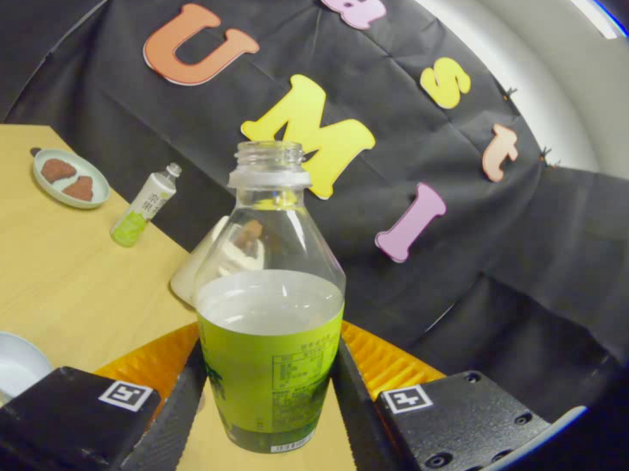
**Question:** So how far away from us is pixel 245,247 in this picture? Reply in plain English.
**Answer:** It's 4.0 inches away.

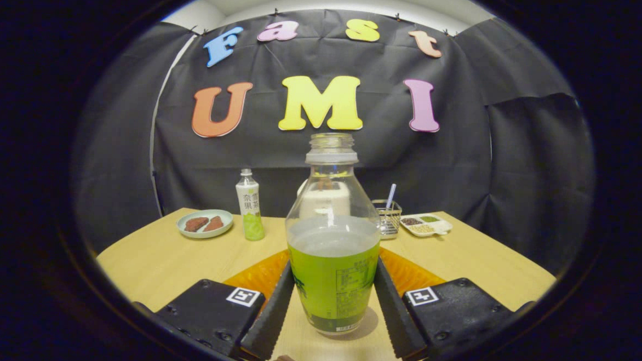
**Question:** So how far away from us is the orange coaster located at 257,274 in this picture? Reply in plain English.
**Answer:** It's 3.7 inches away.

